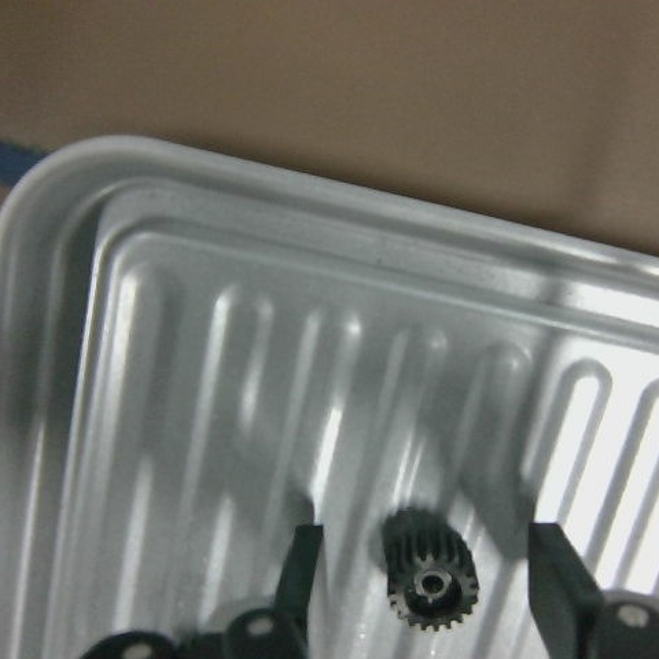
- How about the small black toothed bearing gear, does it exceed 40 mm across? (yes/no)
- No.
- how far away is the small black toothed bearing gear from the camera in this shot
Answer in millimetres.
- 141 mm.
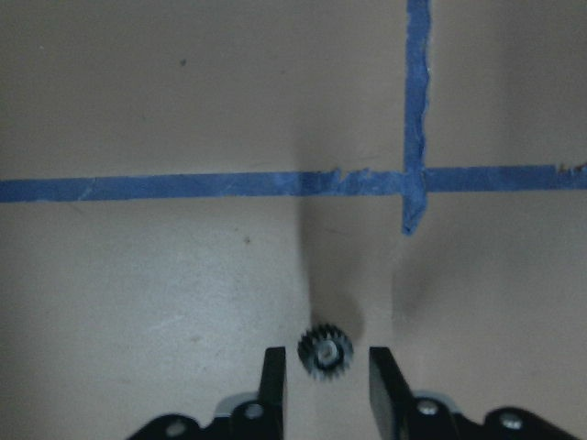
- how far away is the small black toothed bearing gear from the camera in this shot
Answer in millimetres.
- 181 mm.
